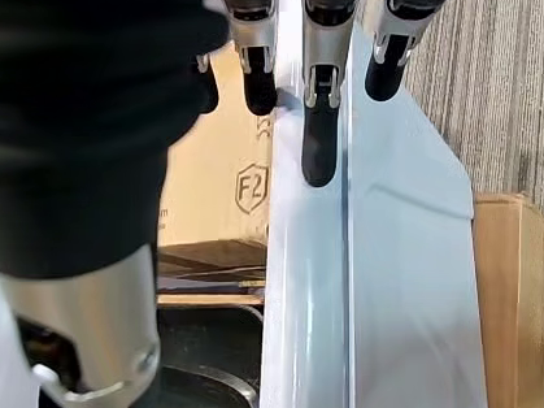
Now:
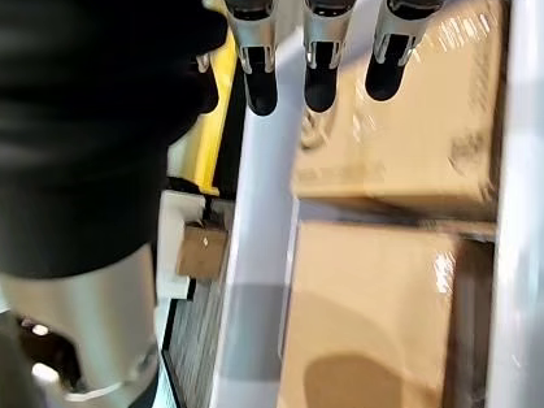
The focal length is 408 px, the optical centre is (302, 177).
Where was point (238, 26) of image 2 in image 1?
on the gripper
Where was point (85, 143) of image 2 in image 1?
on the gripper
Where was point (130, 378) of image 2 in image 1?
on the gripper
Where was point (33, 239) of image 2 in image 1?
on the gripper
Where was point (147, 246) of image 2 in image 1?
on the gripper
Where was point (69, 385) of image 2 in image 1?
on the gripper
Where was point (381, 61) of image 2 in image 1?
on the gripper
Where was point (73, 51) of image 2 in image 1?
on the gripper
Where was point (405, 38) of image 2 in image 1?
on the gripper
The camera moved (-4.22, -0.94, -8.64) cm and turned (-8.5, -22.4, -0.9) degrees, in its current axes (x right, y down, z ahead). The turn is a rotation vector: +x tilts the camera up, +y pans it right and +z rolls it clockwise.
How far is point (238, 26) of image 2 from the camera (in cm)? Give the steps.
Match in image 1: it moves with the camera, so can't triangulate
Depth by eye ≈ 13.9 cm
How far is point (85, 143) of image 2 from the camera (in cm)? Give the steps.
Match in image 1: it moves with the camera, so can't triangulate
Depth by eye ≈ 5.6 cm
